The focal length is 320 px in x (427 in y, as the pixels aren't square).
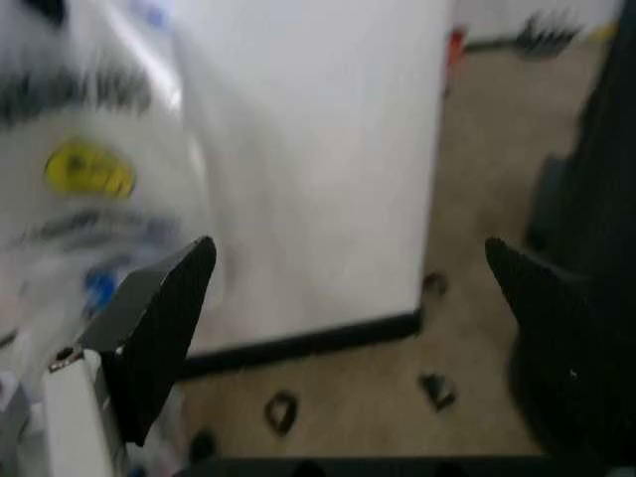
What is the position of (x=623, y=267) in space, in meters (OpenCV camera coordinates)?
(0.380, 0.024, 0.392)

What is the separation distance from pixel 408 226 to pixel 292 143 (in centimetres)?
24.6

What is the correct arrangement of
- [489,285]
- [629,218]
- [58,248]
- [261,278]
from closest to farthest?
[629,218]
[58,248]
[261,278]
[489,285]

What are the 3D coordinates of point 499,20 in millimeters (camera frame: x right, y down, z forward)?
(1408, -1260, 2424)

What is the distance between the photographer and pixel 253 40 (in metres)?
0.432

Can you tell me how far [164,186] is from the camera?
0.430 metres

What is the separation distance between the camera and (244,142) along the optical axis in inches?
19.14

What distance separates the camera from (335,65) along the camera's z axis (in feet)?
1.509

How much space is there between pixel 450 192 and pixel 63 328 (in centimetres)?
110.1

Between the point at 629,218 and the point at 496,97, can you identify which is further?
the point at 496,97

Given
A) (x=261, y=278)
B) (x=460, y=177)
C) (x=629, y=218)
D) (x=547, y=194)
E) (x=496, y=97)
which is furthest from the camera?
(x=496, y=97)

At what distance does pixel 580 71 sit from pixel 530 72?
30.8 centimetres

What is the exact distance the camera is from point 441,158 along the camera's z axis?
130.2cm

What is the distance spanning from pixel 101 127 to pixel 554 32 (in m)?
3.185

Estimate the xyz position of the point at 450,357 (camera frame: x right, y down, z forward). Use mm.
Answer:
(288, 182, 677)

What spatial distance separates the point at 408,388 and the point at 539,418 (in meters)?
0.214

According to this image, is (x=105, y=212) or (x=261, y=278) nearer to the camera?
(x=105, y=212)

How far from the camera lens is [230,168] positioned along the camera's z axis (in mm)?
499

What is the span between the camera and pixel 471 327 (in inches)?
28.63

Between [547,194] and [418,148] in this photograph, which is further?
[547,194]

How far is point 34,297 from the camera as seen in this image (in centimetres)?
45.6

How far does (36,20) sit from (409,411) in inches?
27.52

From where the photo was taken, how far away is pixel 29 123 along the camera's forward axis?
0.395 m
